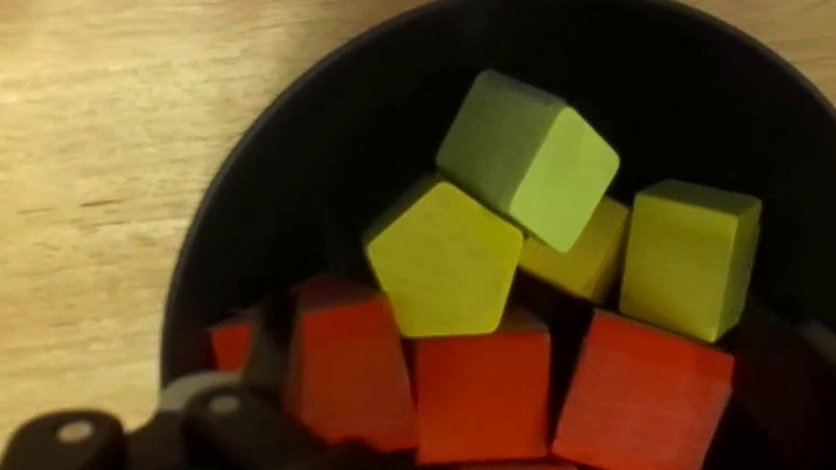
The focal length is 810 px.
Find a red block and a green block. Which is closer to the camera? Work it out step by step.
Red block: pixel (651, 382), depth ≈ 21.3 cm
Green block: pixel (524, 155), depth ≈ 18.9 cm
Comparison: 18.9 < 21.3
Closer to the camera: green block
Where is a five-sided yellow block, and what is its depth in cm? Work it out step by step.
Pixel: (440, 247)
Endpoints: (373, 222), (504, 310)
Size in pixels = sqrt((504 - 373)^2 + (310 - 222)^2) = 158 px
Real size ≈ 3.9 cm
Distance = focal length * real size / size in pixels = 810 * 3.9 / 158 = 20.0 cm
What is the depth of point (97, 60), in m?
0.232
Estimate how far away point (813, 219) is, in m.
0.199
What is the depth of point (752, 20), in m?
0.238
